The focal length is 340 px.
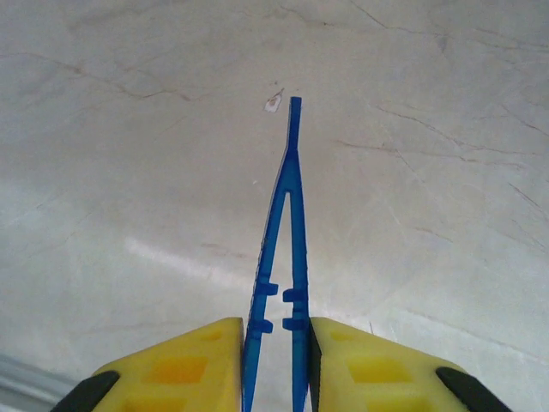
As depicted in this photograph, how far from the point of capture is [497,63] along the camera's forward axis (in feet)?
0.45

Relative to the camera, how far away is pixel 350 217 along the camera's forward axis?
151 mm

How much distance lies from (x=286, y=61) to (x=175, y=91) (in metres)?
0.05

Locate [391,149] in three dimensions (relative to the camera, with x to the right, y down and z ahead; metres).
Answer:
(0.052, -0.025, 0.145)

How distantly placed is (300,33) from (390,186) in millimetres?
75

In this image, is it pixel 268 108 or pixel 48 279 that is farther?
pixel 48 279

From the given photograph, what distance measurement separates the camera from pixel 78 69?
0.15 meters

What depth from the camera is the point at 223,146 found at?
0.15 meters

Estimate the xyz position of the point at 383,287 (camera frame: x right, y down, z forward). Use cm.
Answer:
(5.2, 3.7, 15.5)

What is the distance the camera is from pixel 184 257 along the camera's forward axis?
0.524 feet

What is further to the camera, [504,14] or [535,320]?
[535,320]

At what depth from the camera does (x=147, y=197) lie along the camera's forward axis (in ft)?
0.51

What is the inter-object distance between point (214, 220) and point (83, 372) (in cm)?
11.0

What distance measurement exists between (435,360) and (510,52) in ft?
0.43

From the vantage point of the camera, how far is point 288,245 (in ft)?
0.51

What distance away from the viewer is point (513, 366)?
0.515 feet
